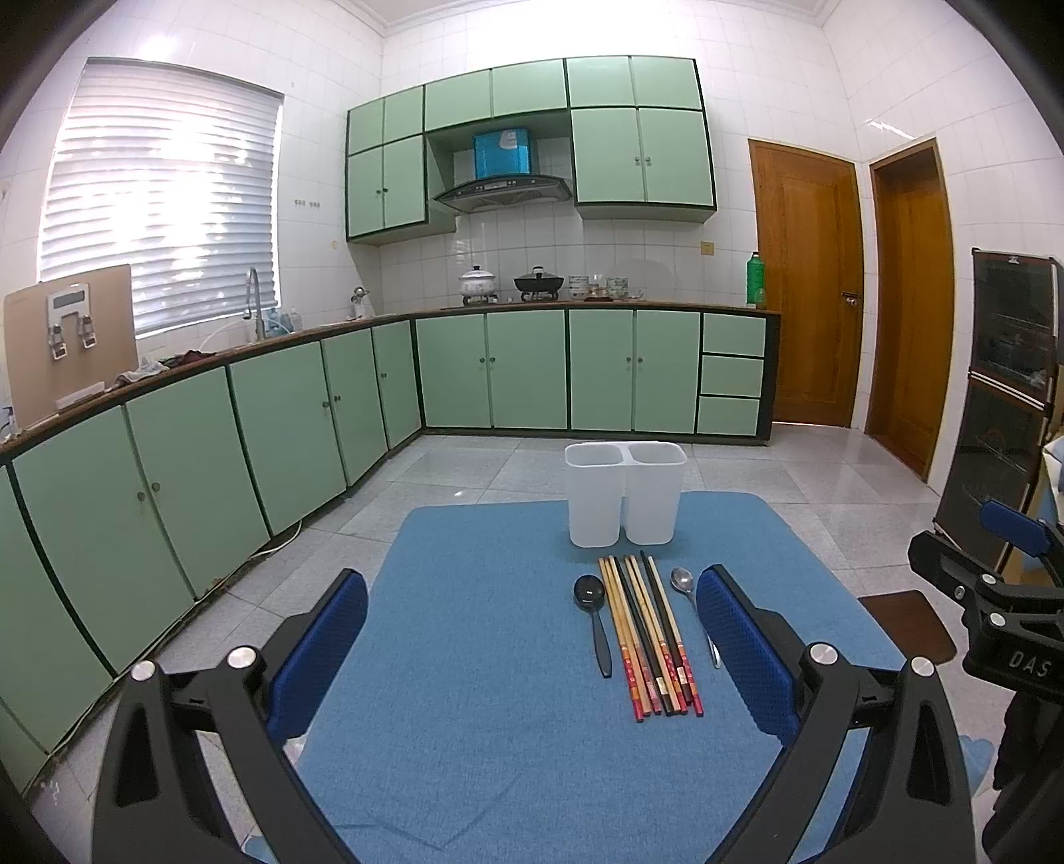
### In a horizontally flipped copy of this photo, is the tap @ (253, 274) to the left or right of the metal spoon @ (681, 577)?
right

### Starting at the middle of the photo, does the path to the tap @ (253, 274) head towards or away from the left border?
towards

### Moving straight at a fixed speed, which of the tap @ (253, 274) or the metal spoon @ (681, 577) would take the camera more seconds to touch?
the tap

